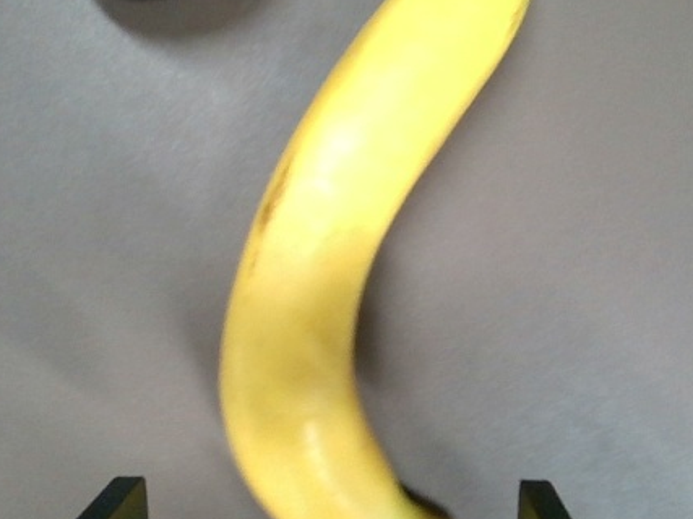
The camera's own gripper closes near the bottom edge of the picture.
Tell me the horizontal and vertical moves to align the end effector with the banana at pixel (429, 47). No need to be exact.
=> Right 2 cm; up 12 cm
